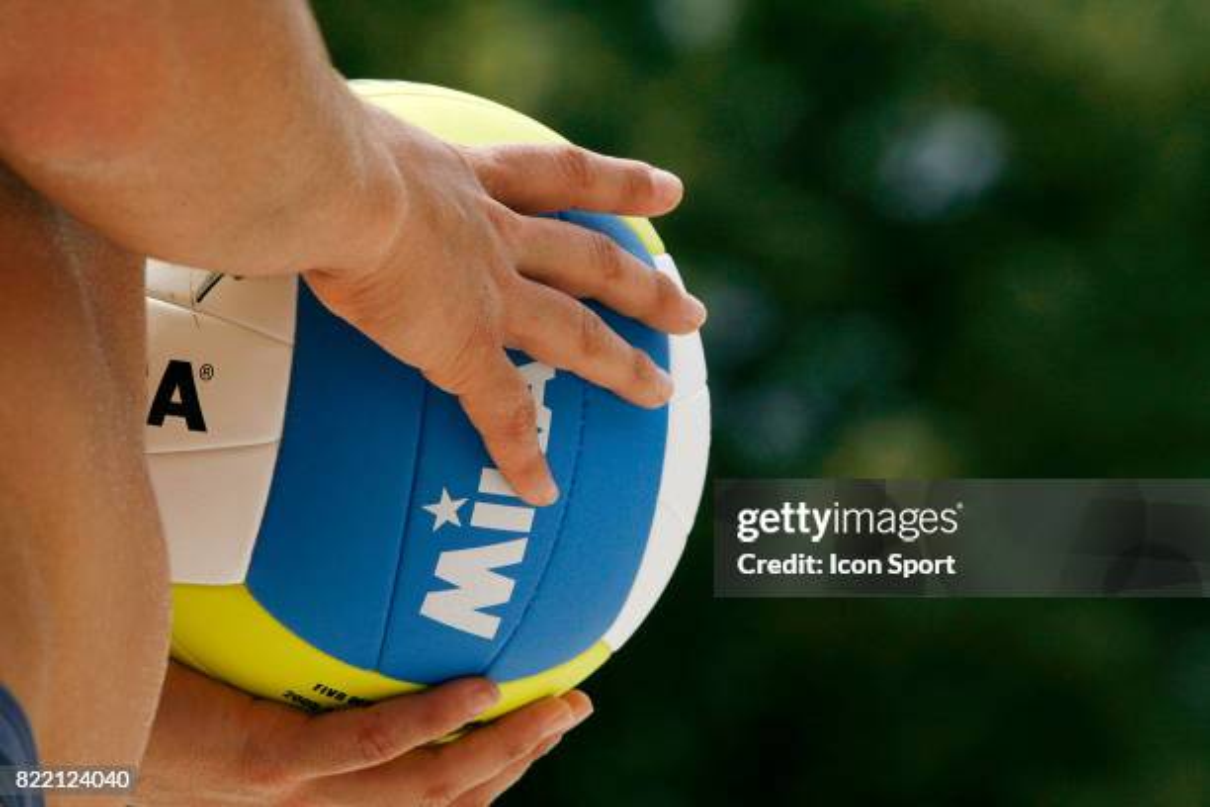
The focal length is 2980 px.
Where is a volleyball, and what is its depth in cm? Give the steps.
Pixel: (402, 485)
Edges: (147, 449), (687, 527)
Apparent size = √((687 − 147)² + (527 − 449)²) = 546 px
Real size ≈ 17.9 cm
Distance from the camera = focal length × real size / apparent size = 2980 × 17.9 / 546 = 97.7 cm
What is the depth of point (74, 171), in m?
0.767
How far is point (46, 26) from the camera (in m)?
0.734
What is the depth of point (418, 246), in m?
0.864
